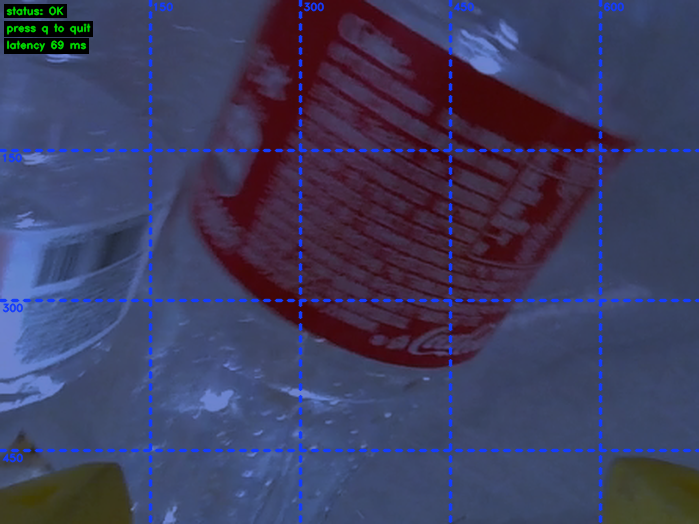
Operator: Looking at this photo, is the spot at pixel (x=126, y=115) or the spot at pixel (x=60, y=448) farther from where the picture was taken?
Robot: The spot at pixel (x=60, y=448)
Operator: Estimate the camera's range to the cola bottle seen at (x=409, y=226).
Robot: 83 millimetres
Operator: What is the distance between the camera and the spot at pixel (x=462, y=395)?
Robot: 154 millimetres
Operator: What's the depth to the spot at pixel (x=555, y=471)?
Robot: 150 millimetres
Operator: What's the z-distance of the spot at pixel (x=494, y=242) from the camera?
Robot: 86 millimetres
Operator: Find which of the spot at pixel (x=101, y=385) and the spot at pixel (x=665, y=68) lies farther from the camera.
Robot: The spot at pixel (x=101, y=385)
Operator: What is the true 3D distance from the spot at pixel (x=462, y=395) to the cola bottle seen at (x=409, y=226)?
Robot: 83 millimetres
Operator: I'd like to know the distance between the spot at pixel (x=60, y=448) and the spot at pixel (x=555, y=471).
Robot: 188 millimetres
